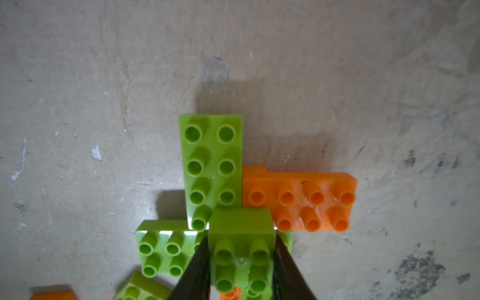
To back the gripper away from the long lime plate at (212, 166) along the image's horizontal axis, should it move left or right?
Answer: right
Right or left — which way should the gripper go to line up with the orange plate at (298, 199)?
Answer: right
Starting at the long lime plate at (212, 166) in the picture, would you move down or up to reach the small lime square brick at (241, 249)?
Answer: down
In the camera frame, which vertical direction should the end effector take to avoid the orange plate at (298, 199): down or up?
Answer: down
